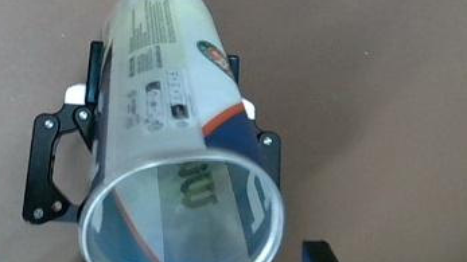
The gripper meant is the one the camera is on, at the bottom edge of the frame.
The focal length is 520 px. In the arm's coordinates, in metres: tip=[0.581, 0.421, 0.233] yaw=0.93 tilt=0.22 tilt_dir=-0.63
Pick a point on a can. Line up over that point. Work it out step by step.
Can: at (182, 222)
Going straight down, the gripper lands at: (154, 175)
Gap right in the image ≈ 0.011 m
Gap up in the image ≈ -0.019 m
Image right, in the arm's axes = (cos(yaw), sin(yaw)) = (cos(0.93), sin(0.93)) = (0.598, 0.802)
Image up, in the arm's axes = (-sin(yaw), cos(yaw)) = (-0.802, 0.598)
Move = gap right * image right + gap up * image up = 0.011 * (0.598, 0.802) + (-0.019) * (-0.802, 0.598) = (0.022, -0.003) m
New position = tip + move = (0.581, 0.421) + (0.022, -0.003) = (0.603, 0.418) m
Length of the move = sqrt(0.022^2 + (-0.003)^2) = 0.022 m
Lined up before the move (within 0.02 m)? 0.022 >= 0.02, so no
